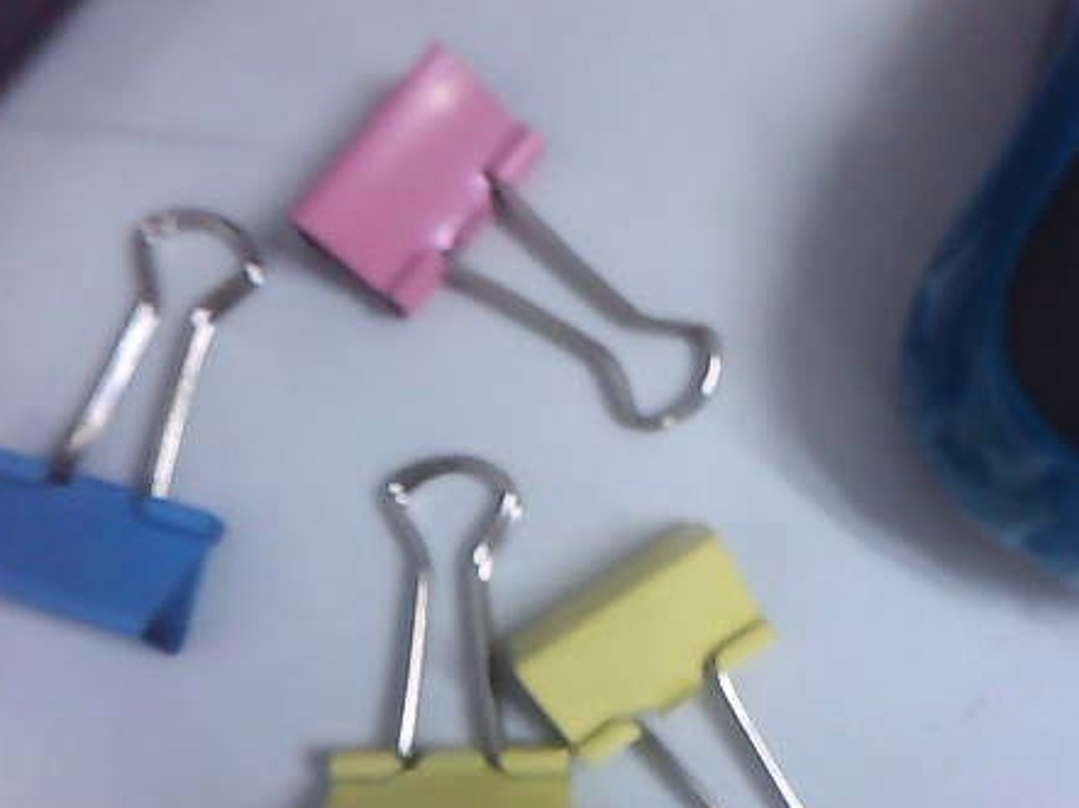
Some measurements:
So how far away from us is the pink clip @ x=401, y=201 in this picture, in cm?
12.3 cm
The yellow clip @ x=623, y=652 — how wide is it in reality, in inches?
0.7 in
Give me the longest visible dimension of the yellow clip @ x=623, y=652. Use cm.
2.6 cm
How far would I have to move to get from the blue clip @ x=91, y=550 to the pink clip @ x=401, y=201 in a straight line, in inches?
2.0 in
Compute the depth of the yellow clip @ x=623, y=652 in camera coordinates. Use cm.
11.9 cm
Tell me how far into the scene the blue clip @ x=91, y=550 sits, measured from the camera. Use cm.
11.8 cm
